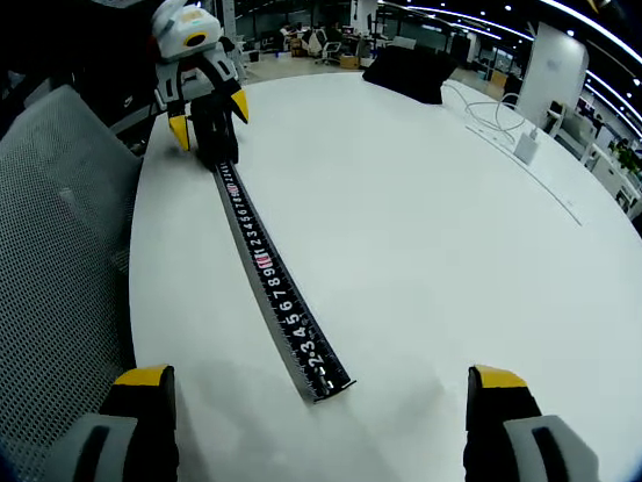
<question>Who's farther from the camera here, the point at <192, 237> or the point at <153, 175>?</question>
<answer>point at <153, 175></answer>
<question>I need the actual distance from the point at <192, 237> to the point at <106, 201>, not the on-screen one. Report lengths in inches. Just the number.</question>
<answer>5.8</answer>
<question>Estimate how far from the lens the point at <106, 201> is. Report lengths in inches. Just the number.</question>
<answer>8.3</answer>
